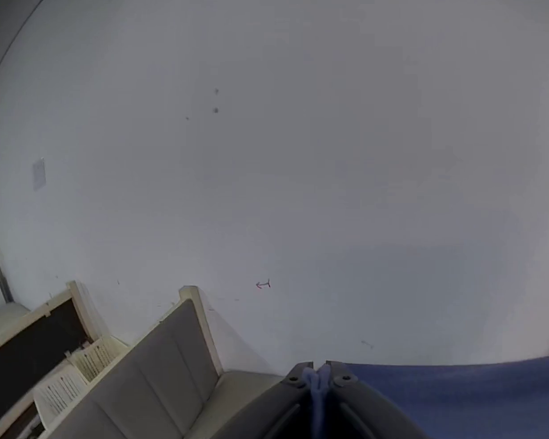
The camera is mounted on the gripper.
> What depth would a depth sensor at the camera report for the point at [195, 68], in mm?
About 704 millimetres
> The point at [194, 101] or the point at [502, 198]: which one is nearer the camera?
The point at [502, 198]
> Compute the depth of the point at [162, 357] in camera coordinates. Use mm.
About 621 millimetres
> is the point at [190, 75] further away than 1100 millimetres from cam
Nope
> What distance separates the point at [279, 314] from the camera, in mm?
About 795 millimetres
